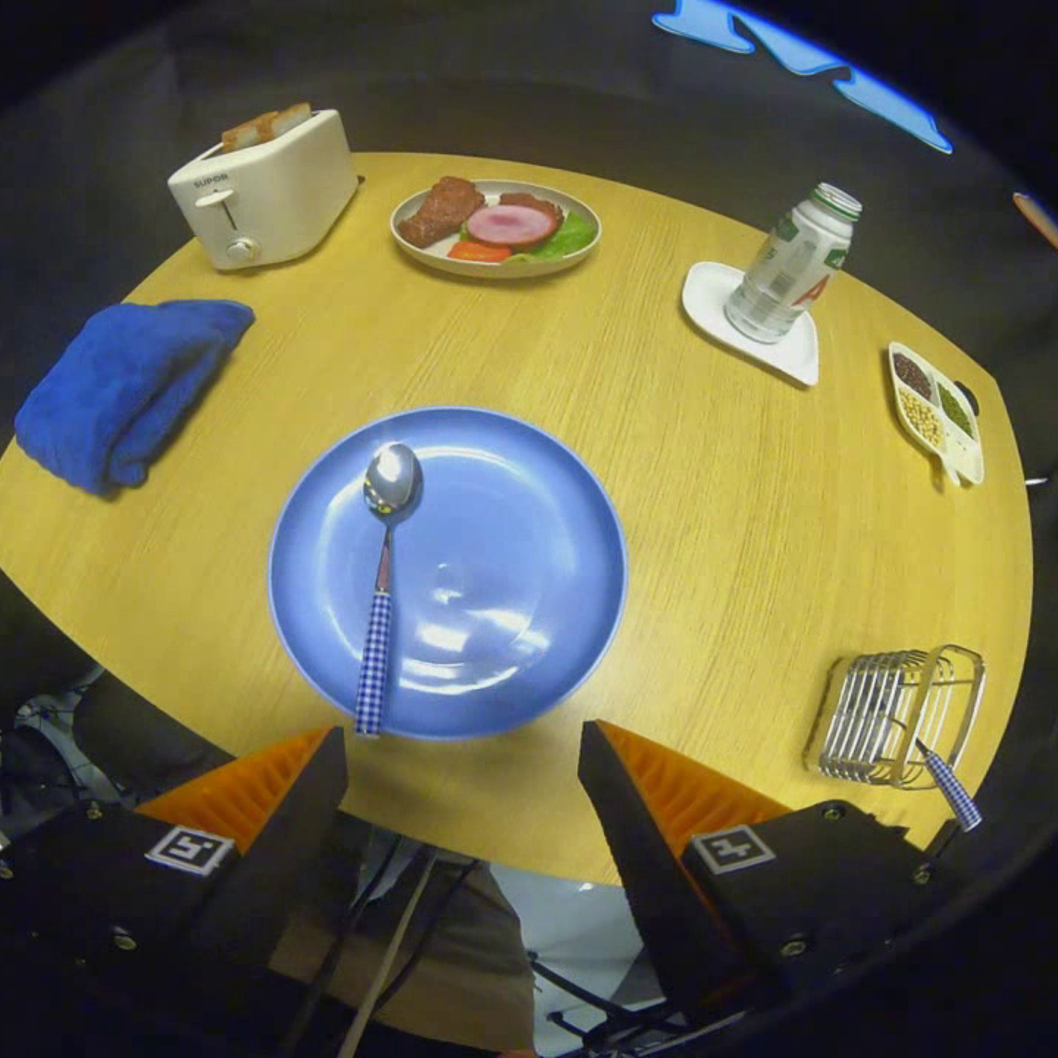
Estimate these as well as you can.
dist the worktop @ (x=726, y=487) to the spoon @ (x=382, y=588) (cm) ... 25
width across the blue plate (cm) ... 21
sensor-to-spoon distance (cm) ... 28
